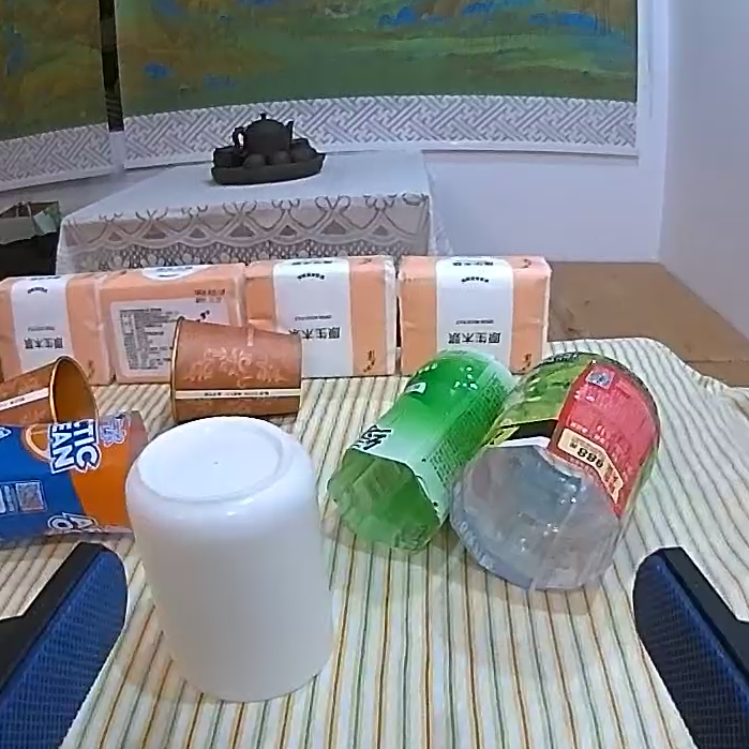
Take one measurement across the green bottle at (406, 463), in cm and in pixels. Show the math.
Actual size ≈ 12.3 cm
Edge pixels: (364, 543), (466, 351)
Apparent size = √((466 - 364)² + (543 - 351)²) = 217 px
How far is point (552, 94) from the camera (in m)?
1.702
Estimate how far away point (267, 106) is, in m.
1.744
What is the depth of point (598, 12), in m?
1.589
